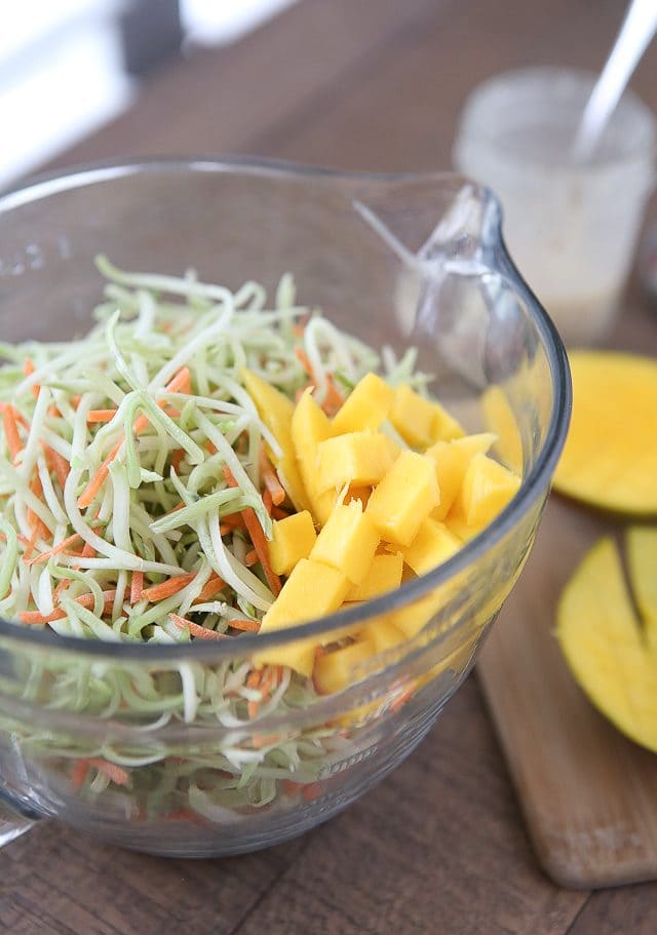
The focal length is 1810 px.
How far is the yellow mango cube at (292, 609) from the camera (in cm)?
39.0
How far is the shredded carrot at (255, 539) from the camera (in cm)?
41.1
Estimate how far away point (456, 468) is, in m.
0.422
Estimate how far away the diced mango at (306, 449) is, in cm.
42.4
